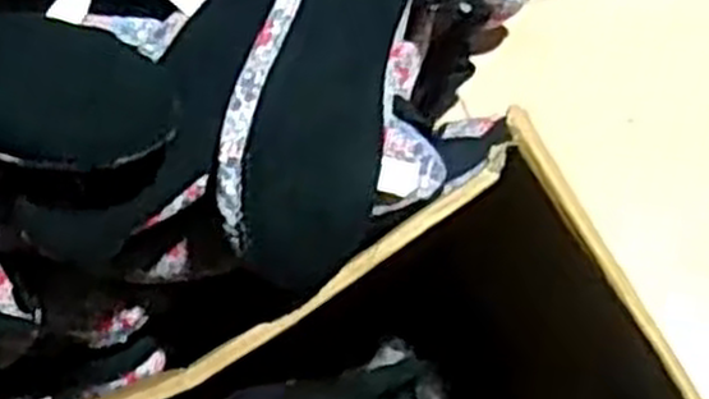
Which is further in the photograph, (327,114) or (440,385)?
(440,385)

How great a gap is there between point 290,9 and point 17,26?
0.16 meters

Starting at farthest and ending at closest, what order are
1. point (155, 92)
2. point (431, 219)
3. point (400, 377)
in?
point (400, 377), point (431, 219), point (155, 92)

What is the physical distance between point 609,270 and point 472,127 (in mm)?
362

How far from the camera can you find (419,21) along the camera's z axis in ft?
2.83

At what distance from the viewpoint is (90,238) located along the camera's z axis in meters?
0.58

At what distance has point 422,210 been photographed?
0.64 m

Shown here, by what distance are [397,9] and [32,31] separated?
22.0cm

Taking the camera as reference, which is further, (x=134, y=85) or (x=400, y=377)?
(x=400, y=377)

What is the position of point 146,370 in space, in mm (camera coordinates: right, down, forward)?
(-140, 114, 679)

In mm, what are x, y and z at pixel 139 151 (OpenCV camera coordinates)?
(-117, -26, 549)

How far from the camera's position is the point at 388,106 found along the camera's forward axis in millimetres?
653

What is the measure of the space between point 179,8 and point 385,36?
0.427 feet

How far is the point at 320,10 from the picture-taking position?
60.9 centimetres

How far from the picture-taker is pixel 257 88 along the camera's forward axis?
0.59 metres

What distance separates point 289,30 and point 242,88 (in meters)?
0.05

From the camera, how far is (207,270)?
645 mm

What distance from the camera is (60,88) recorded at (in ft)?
1.82

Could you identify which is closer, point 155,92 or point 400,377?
point 155,92

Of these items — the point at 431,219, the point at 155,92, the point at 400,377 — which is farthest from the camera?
the point at 400,377

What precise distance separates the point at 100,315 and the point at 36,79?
172 mm

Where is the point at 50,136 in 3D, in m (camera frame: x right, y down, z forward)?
(-0.165, -0.034, 0.546)

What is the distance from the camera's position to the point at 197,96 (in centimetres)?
63.3
